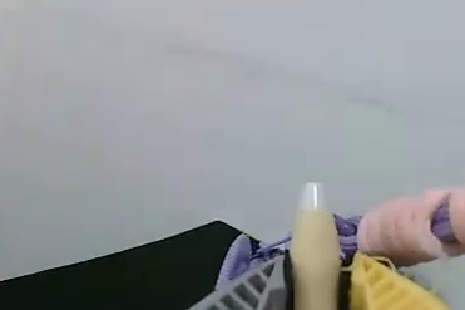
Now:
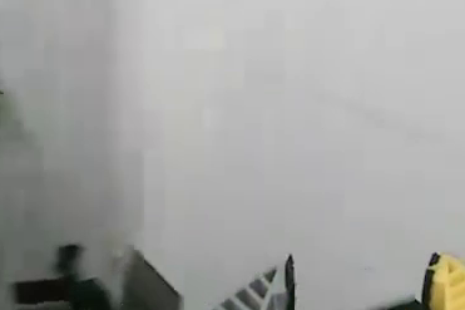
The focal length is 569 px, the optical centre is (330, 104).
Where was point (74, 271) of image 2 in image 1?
out of view
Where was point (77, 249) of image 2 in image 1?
out of view
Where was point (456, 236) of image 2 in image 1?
[298, 169]
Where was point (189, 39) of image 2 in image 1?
out of view
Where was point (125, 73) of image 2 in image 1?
out of view
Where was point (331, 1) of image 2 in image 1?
out of view
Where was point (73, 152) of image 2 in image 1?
out of view
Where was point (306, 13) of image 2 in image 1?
out of view
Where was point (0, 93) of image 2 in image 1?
out of view
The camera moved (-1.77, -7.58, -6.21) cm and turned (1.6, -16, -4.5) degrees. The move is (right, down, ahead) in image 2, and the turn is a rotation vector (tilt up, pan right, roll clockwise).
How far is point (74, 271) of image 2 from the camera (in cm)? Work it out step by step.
Match in image 1: out of view, so can't triangulate
Depth ≈ 178.0 cm
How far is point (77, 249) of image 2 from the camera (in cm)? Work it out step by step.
Match in image 1: out of view, so can't triangulate
Depth ≈ 181.4 cm
